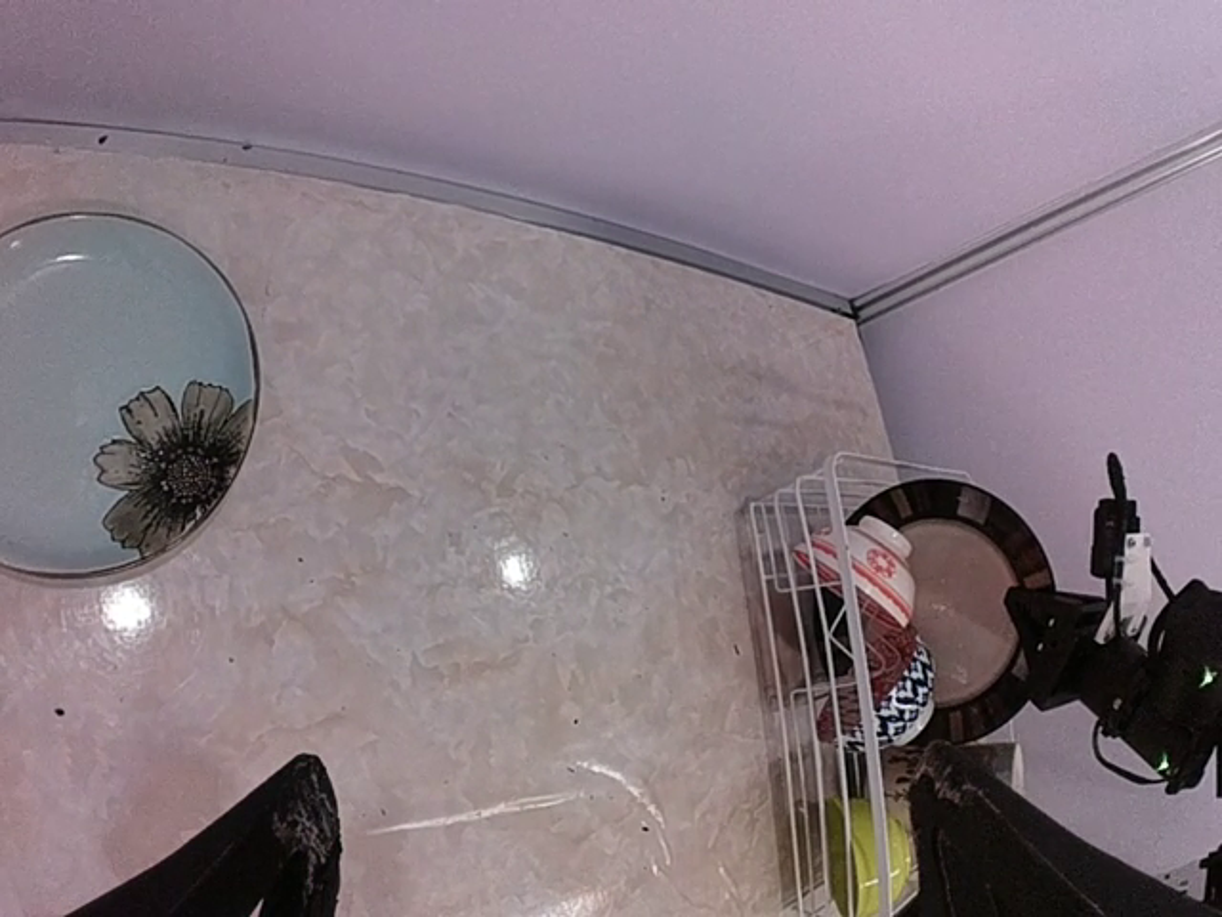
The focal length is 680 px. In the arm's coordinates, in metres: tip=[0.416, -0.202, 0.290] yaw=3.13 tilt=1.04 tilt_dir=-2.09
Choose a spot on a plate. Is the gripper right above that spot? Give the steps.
Plate: at (128, 363)
Going straight down, the gripper lands at: (271, 731)
Offset right in the image ~ -0.109 m
Offset up in the image ~ 0.175 m
Image right, in the arm's axes = (cos(yaw), sin(yaw)) = (cos(3.13), sin(3.13)) = (-1.000, 0.012)
Image up, in the arm's axes = (-sin(yaw), cos(yaw)) = (-0.012, -1.000)
Move = offset right * image right + offset up * image up = -0.109 * (-1.000, 0.012) + 0.175 * (-0.012, -1.000) = (0.107, -0.176) m
New position = tip + move = (0.416, -0.202) + (0.107, -0.176) = (0.523, -0.378) m
Length of the move = sqrt(0.107**2 + (-0.176)**2) = 0.206 m
Lined up (within 0.02 m)? 0.206 >= 0.02, so no
